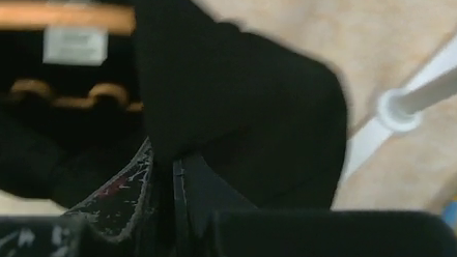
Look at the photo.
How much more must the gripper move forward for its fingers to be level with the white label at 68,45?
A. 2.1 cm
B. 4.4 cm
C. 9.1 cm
B
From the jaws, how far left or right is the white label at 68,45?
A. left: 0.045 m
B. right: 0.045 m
A
